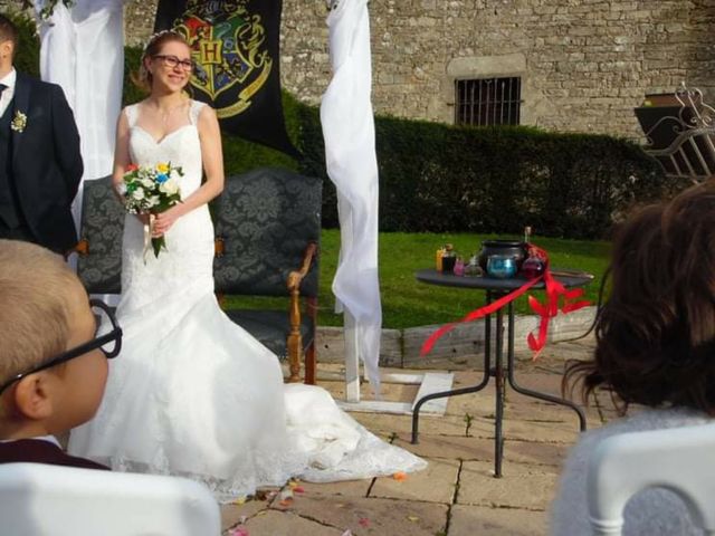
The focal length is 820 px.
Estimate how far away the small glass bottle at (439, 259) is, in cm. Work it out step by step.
Endpoints: (440, 247), (437, 271)
Physical size ~ 11.7 cm
Apparent size = sqrt((440 - 437)**2 + (271 - 247)**2) = 24 px
Depth = focal length * physical size / apparent size = 820 * 11.7 / 24 = 399.8 cm
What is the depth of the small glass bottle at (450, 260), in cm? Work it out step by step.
Endpoints: (451, 243), (445, 273)
Physical size ~ 14.6 cm
Apparent size = sqrt((451 - 445)**2 + (273 - 243)**2) = 31 px
Depth = focal length * physical size / apparent size = 820 * 14.6 / 31 = 386.2 cm
